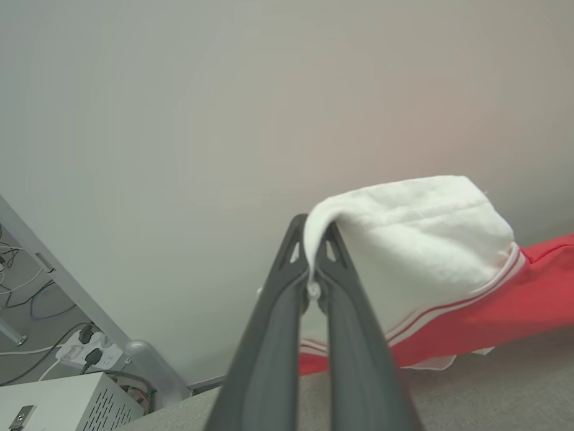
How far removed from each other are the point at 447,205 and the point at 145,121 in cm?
31.3

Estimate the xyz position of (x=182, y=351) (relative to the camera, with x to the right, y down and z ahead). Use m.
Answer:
(-0.181, 0.237, 0.544)

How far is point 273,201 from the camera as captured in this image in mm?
395

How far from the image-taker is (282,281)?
0.249ft

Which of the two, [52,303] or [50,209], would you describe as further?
[52,303]

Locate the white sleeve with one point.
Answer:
(419, 238)

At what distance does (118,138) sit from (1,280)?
5.100 ft

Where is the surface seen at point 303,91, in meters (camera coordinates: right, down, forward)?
(0.019, -0.137, 0.327)

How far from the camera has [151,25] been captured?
0.921 ft

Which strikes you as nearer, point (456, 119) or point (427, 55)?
point (427, 55)

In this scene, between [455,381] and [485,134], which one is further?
[485,134]

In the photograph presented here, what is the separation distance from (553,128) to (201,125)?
18.21 inches

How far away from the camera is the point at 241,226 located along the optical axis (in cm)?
41.0

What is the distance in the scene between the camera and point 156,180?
36.4 cm

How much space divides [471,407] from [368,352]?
0.725ft

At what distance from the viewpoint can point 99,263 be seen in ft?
1.381

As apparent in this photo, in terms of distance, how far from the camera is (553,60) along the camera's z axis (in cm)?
33.8

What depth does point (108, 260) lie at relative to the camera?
1.379ft
